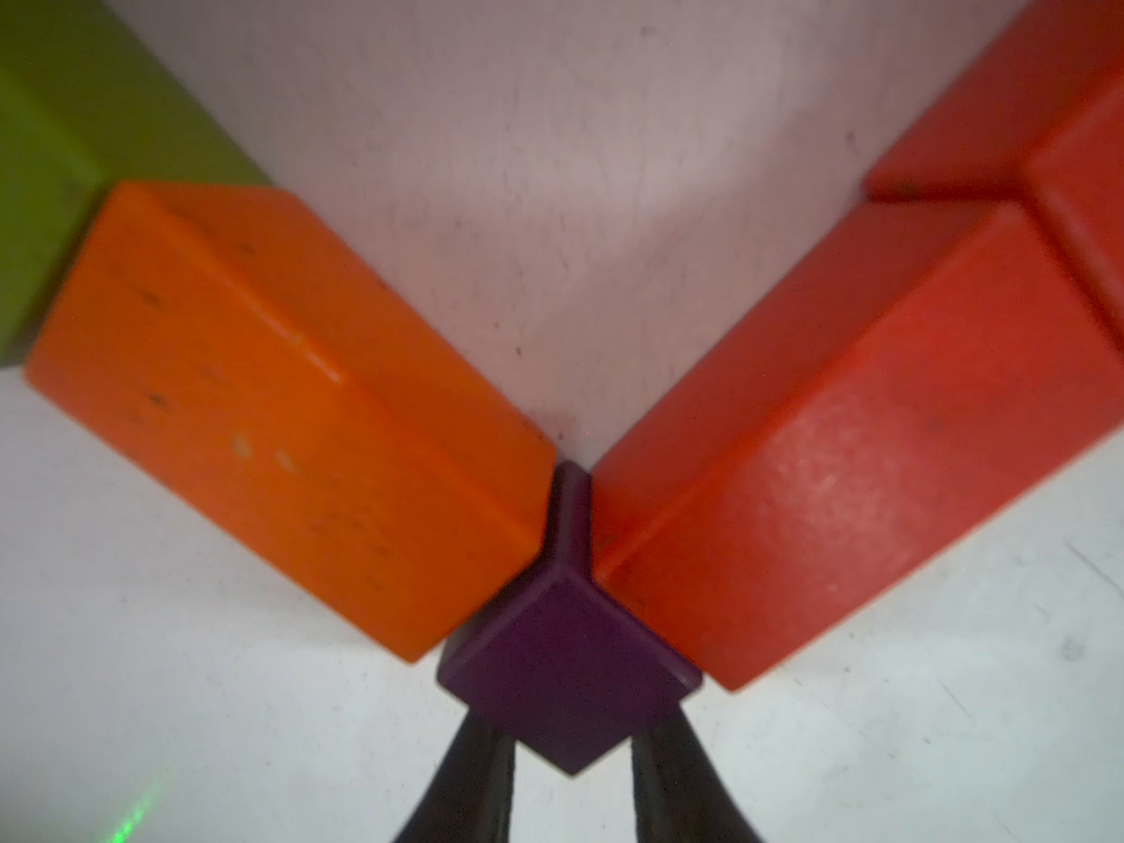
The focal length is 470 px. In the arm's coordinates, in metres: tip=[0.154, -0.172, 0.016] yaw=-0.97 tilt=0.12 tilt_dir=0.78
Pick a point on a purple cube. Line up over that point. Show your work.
Purple cube: at (566, 671)
Going straight down, the gripper lands at: (569, 680)
Error right in the picture ≈ 0.000 m
Error up in the picture ≈ 0.025 m
Picture right, in the arm's axes = (cos(yaw), sin(yaw)) = (cos(-0.97), sin(-0.97)) = (0.565, -0.825)
Picture up, in the arm's axes = (-sin(yaw), cos(yaw)) = (0.825, 0.565)
Move = error right × picture right + error up × picture up = 0.000 × (0.565, -0.825) + 0.025 × (0.825, 0.565) = (0.021, 0.014) m
New position = tip + move = (0.154, -0.172) + (0.021, 0.014) = (0.175, -0.158) m
Distance to move = √(0.021² + 0.014²) = 0.025 m
Lined up before moving (within 0.02 m)? 0.025 ≥ 0.02, so no
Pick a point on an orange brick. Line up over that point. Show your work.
Orange brick: at (287, 409)
Going straight down, the gripper lands at: (569, 680)
Error right in the picture ≈ -0.033 m
Error up in the picture ≈ 0.061 m
Picture right, in the arm's axes = (cos(yaw), sin(yaw)) = (cos(-0.97), sin(-0.97)) = (0.565, -0.825)
Picture up, in the arm's axes = (-sin(yaw), cos(yaw)) = (0.825, 0.565)
Move = error right × picture right + error up × picture up = -0.033 × (0.565, -0.825) + 0.061 × (0.825, 0.565) = (0.032, 0.062) m
New position = tip + move = (0.154, -0.172) + (0.032, 0.062) = (0.186, -0.110) m
Distance to move = √(0.032² + 0.062²) = 0.070 m
Lined up before moving (within 0.02 m)? 0.070 ≥ 0.02, so no
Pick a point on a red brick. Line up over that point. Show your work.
Red brick: at (863, 452)
Going straight down, the gripper lands at: (569, 680)
Error right in the picture ≈ 0.035 m
Error up in the picture ≈ 0.058 m
Picture right, in the arm's axes = (cos(yaw), sin(yaw)) = (cos(-0.97), sin(-0.97)) = (0.565, -0.825)
Picture up, in the arm's axes = (-sin(yaw), cos(yaw)) = (0.825, 0.565)
Move = error right × picture right + error up × picture up = 0.035 × (0.565, -0.825) + 0.058 × (0.825, 0.565) = (0.068, 0.004) m
New position = tip + move = (0.154, -0.172) + (0.068, 0.004) = (0.222, -0.168) m
Distance to move = √(0.068² + 0.004²) = 0.068 m
Lined up before moving (within 0.02 m)? 0.068 ≥ 0.02, so no
